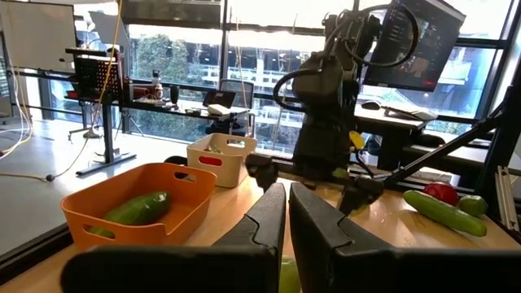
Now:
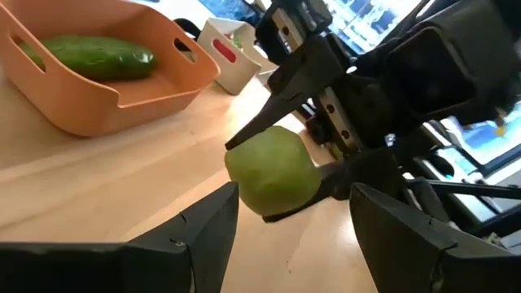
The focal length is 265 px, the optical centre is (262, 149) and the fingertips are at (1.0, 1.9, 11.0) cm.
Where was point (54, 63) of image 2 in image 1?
[120, 227]
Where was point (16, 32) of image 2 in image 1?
[85, 222]
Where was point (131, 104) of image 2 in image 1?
[173, 229]
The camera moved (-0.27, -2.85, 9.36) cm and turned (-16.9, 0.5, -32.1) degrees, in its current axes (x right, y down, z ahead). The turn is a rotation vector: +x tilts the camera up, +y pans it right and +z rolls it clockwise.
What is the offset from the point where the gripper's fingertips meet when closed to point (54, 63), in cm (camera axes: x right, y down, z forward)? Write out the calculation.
Same point in image 1: (120, 227)
Lens distortion: small
Corrected for the turn = (120, 227) rotated by (16.9, -0.5, 32.1) degrees = (118, 63)
Parallax in x = 118 - 54 = 64 px
Pixels from centre = 118 - 262 = -144 px
Depth = (focal length × move right - pixels from centre × move ahead) / parallax = (265 × (-0.27) - (-144) × 9.36) / 64 = (-71.55 - (-1347.84)) / 64 = 1276.29 / 64 = 19.9 cm
Right of the camera ≈ -15.9 cm
Down from the camera ≈ -6.6 cm
Offset = (right, down, depth) - fingertips = (-15.9, -6.6, 19.9) - (1.0, 1.9, 11.0) = (-16.9, -8.5, 8.9) cm
If I closed now, would that point be between the fingertips? no
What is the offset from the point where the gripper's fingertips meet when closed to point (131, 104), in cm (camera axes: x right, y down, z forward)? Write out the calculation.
Same point in image 1: (173, 229)
Lens distortion: small
Corrected for the turn = (173, 229) rotated by (16.9, -0.5, 32.1) degrees = (165, 94)
Parallax in x = 165 - 131 = 34 px
Pixels from centre = 165 - 262 = -97 px
Depth = (focal length × move right - pixels from centre × move ahead) / parallax = (265 × (-0.27) - (-97) × 9.36) / 34 = (-71.55 - (-907.92)) / 34 = 836.37 / 34 = 24.6 cm
Right of the camera = (x - centre x) × depth / focal length = (131 - 262) × 24.6 / 265 = -12.2 cm
Down from the camera = (y - centre y) × depth / focal length = (104 - 149) × 24.6 / 265 = -4.2 cm
Offset = (right, down, depth) - fingertips = (-12.2, -4.2, 24.6) - (1.0, 1.9, 11.0) = (-13.2, -6.1, 13.6) cm
If I closed now, would that point be between the fingertips? no
